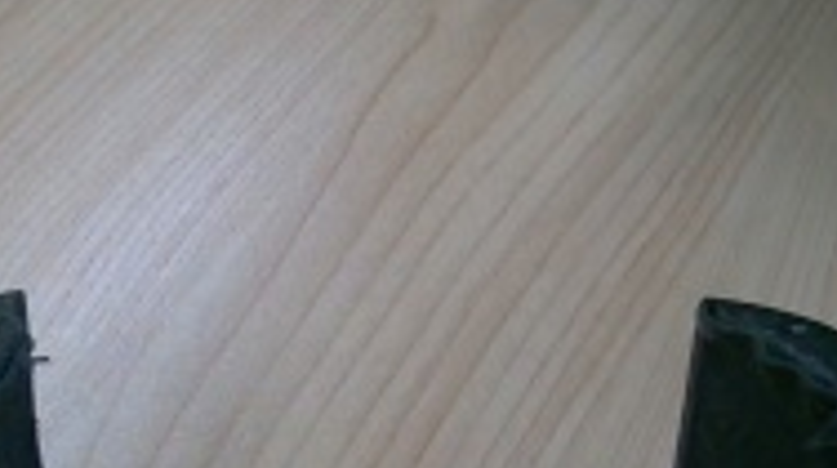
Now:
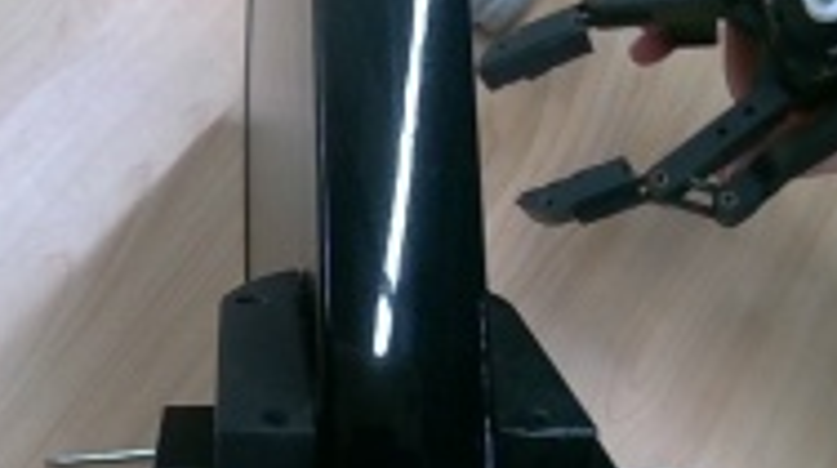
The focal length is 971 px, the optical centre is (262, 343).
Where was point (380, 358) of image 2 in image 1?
moved
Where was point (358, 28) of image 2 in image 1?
moved
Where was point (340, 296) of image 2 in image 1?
moved
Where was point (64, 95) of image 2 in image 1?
out of view
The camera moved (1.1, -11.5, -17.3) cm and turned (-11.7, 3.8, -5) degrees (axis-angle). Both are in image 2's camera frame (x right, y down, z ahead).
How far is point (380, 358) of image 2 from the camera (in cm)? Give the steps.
Match in image 1: it moved, so can't triangulate
Depth by eye ≈ 8.3 cm
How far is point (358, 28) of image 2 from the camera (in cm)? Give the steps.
Match in image 1: it moved, so can't triangulate
Depth by eye ≈ 8.8 cm
